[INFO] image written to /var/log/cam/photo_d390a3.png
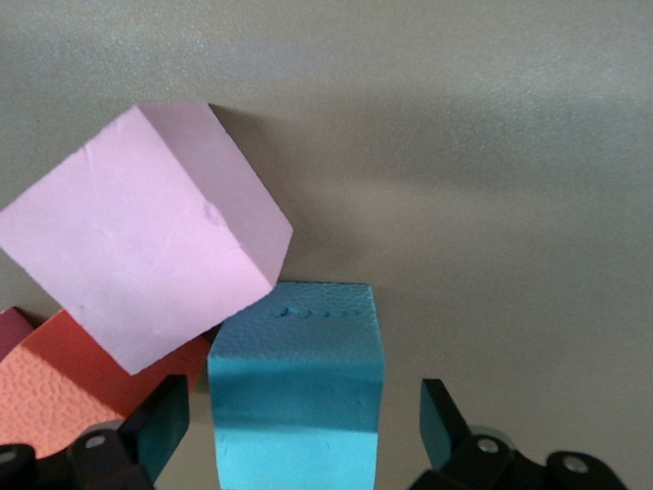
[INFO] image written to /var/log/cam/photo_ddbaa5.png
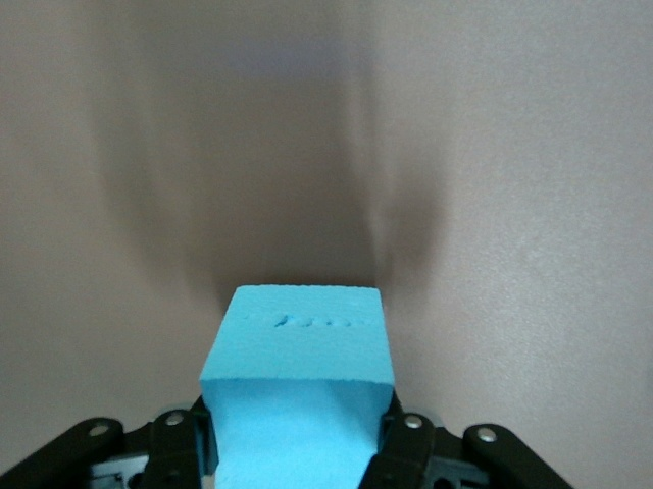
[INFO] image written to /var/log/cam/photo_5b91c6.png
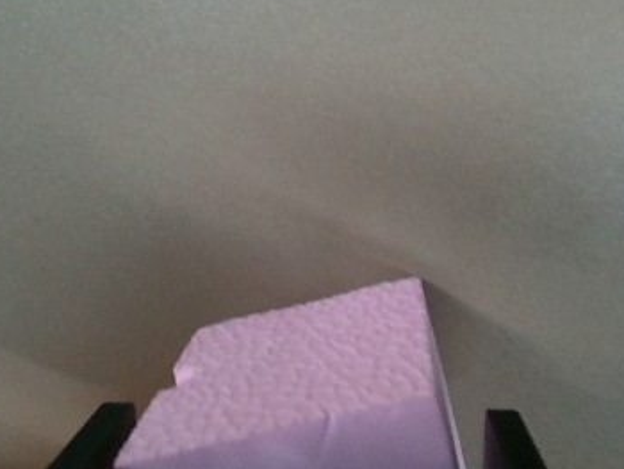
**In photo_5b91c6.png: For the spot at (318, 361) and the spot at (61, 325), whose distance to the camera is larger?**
The spot at (61, 325).

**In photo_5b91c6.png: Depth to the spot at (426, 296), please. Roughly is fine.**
177 millimetres.

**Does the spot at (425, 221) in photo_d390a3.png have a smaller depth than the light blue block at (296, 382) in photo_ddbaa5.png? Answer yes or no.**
No.

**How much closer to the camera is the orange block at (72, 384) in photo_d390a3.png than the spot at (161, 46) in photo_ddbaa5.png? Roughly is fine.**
24 millimetres.

